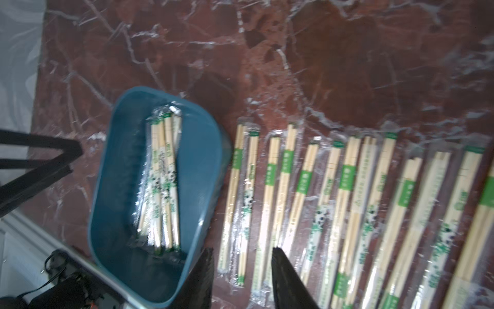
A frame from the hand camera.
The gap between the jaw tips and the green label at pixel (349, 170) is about 0.17 m.
